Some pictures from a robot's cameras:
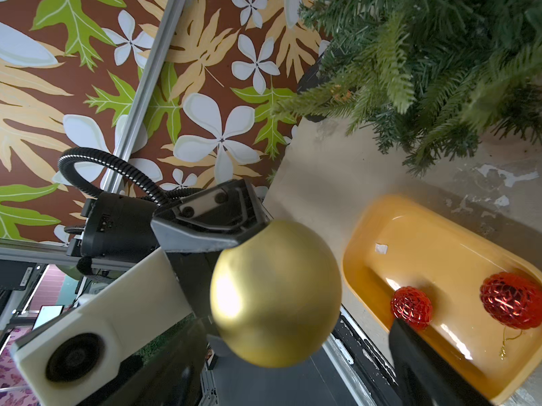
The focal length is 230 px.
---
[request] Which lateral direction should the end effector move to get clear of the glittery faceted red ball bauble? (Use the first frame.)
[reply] Left.
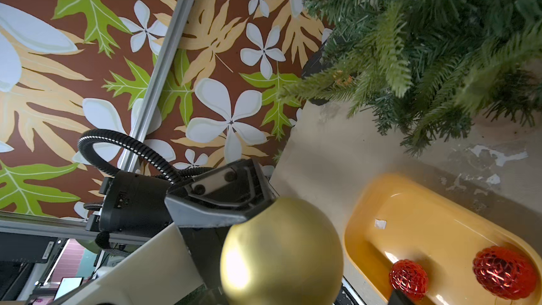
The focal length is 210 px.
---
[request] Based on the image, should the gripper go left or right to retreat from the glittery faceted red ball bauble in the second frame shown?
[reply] Left.
